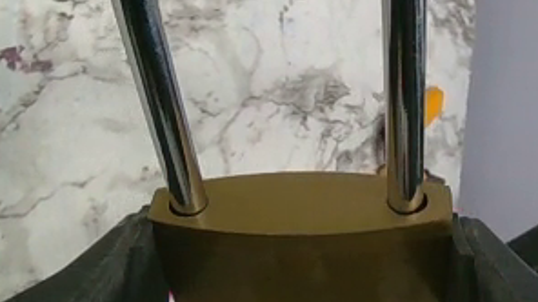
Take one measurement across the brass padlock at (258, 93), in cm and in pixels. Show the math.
Real size ≈ 4.6 cm
Endpoints: (145, 106), (423, 75)
Size in pixels = √((423 − 145)² + (106 − 75)²) = 280 px
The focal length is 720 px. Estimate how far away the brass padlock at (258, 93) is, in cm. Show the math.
Depth = focal length × real size ÷ size in pixels = 720 × 4.6 ÷ 280 = 11.8 cm
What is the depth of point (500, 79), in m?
0.806
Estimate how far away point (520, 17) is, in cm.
79.3
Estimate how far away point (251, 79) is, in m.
0.417
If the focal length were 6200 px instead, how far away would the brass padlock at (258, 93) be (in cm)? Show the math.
Depth = focal length × real size ÷ size in pixels = 6200 × 4.6 ÷ 280 = 101.9 cm
